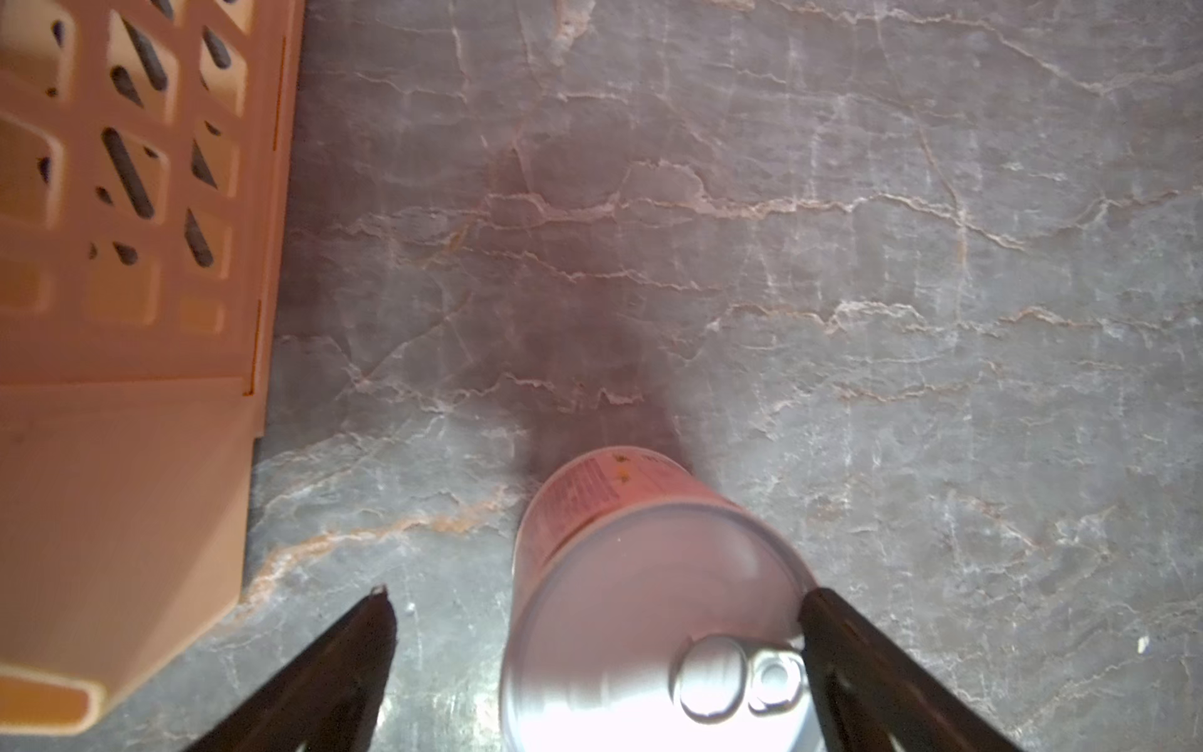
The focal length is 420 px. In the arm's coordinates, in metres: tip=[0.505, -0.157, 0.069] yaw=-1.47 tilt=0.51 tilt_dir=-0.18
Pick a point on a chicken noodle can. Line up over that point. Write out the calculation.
Chicken noodle can: at (661, 586)
Going straight down, the gripper lands at: (597, 611)
Gap right in the image ≈ 0.014 m
Gap up in the image ≈ 0.008 m
Image right, in the arm's axes = (cos(yaw), sin(yaw)) = (cos(-1.47), sin(-1.47)) = (0.101, -0.995)
Image up, in the arm's axes = (-sin(yaw), cos(yaw)) = (0.995, 0.101)
Move = gap right · image right + gap up · image up = 0.014 · (0.101, -0.995) + 0.008 · (0.995, 0.101) = (0.009, -0.013) m
Target = tip + move = (0.505, -0.157) + (0.009, -0.013) = (0.514, -0.170) m
Distance to move = √(0.009² + (-0.013)²) = 0.016 m
Lined up before the move (within 0.02 m)? 0.016 < 0.02, so yes
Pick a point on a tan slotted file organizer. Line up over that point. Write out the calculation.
Tan slotted file organizer: at (127, 432)
Going straight down, the gripper lands at: (597, 611)
Gap right in the image ≈ -0.097 m
Gap up in the image ≈ 0.040 m
Image right, in the arm's axes = (cos(yaw), sin(yaw)) = (cos(-1.47), sin(-1.47)) = (0.101, -0.995)
Image up, in the arm's axes = (-sin(yaw), cos(yaw)) = (0.995, 0.101)
Move = gap right · image right + gap up · image up = -0.097 · (0.101, -0.995) + 0.040 · (0.995, 0.101) = (0.030, 0.101) m
Target = tip + move = (0.505, -0.157) + (0.030, 0.101) = (0.535, -0.056) m
Distance to move = √(0.030² + 0.101²) = 0.105 m
Lined up before the move (within 0.02 m)? 0.105 ≥ 0.02, so no
